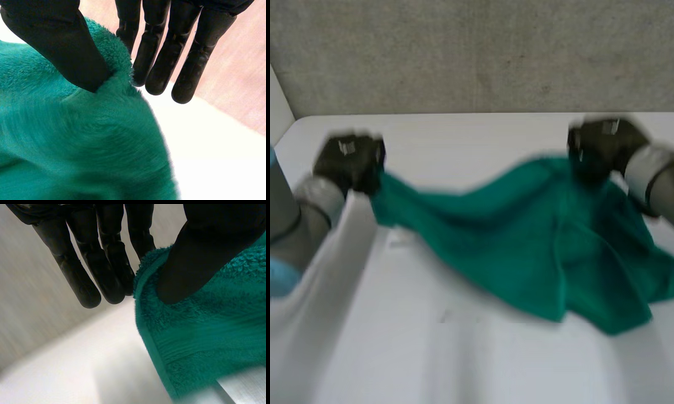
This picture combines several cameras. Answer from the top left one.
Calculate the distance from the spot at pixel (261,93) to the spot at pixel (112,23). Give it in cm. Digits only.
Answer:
61.4
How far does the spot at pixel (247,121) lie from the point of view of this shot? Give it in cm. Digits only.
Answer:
54.7
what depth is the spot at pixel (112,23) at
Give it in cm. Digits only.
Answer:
71.3
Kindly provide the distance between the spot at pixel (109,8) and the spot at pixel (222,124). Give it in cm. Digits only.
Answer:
64.3
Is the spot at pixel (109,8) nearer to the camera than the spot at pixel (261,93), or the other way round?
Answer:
spot at pixel (261,93)
